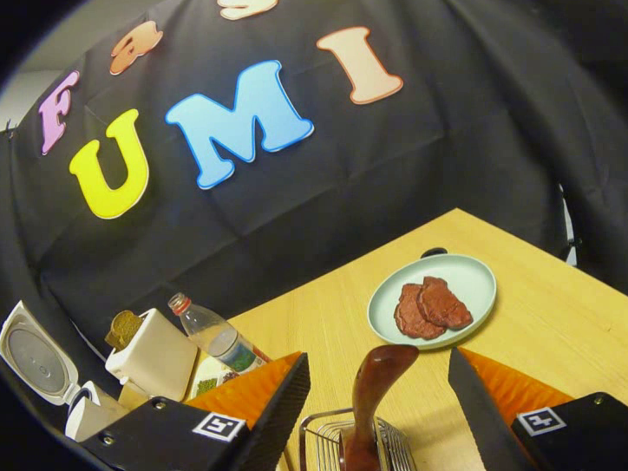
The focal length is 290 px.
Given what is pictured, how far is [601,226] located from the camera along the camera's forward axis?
0.37 metres

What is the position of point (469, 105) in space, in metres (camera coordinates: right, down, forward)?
(0.394, -0.406, 0.588)

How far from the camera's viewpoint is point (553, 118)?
409 millimetres

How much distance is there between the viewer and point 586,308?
0.20m

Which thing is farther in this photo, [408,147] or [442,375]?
[408,147]

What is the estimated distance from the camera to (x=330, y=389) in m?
0.34

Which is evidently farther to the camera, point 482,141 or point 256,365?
point 482,141

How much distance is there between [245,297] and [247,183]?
1.268ft

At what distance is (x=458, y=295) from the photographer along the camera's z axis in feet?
1.18

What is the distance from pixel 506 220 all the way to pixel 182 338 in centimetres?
92.1

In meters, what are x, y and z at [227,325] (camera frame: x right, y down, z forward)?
(-0.130, 0.144, 0.373)

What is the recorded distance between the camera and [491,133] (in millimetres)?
585

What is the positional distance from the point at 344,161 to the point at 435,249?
0.36m

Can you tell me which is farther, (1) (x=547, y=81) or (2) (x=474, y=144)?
(2) (x=474, y=144)

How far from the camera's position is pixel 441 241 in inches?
20.80

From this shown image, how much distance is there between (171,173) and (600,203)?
3.674 ft

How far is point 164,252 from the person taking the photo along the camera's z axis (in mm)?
799

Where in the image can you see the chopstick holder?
(317, 454)
